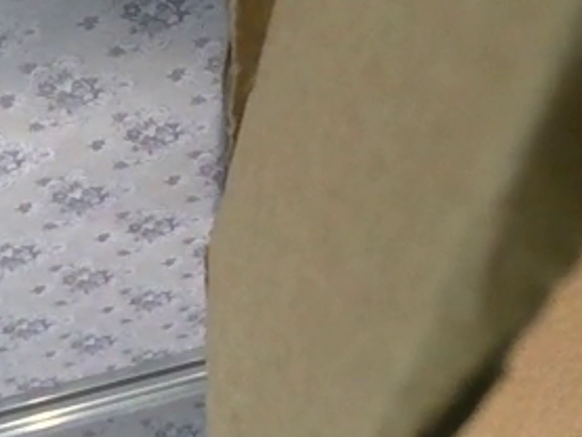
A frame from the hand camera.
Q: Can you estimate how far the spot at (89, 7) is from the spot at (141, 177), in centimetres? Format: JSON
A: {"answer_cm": 18.0}
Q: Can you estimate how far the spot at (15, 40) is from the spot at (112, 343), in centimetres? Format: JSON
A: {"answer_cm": 41.1}
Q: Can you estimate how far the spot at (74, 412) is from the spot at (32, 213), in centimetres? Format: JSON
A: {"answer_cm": 31.5}
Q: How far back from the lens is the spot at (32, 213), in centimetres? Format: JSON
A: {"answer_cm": 68.2}
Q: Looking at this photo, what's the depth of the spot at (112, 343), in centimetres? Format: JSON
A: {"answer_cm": 87.4}
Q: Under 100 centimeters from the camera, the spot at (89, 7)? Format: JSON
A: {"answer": true}
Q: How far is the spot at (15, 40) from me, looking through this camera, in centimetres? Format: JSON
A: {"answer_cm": 55.4}
